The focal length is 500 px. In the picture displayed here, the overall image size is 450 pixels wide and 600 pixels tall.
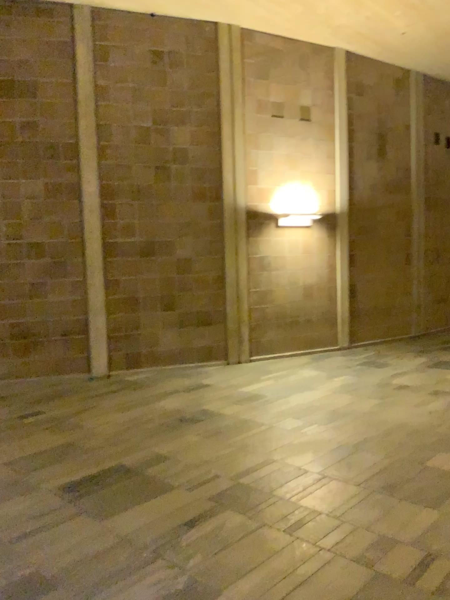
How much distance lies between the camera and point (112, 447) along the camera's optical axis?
13.1ft

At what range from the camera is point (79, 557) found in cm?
250

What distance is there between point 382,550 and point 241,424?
207cm

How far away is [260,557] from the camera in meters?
2.45

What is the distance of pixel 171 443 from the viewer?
405cm

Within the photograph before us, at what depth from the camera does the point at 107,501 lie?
3.08m

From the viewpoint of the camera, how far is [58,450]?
3.94 metres

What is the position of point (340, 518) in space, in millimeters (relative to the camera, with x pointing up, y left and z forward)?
(-1257, -648, 2801)

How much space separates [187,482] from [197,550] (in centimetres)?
80

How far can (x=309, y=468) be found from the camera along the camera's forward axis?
11.4 ft

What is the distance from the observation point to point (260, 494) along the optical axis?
312cm

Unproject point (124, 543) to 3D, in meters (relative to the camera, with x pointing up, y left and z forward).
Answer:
(-1.30, 0.52, 2.61)

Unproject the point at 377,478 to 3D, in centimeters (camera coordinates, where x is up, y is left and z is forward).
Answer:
(-121, -101, 329)

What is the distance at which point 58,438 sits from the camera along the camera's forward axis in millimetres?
4203
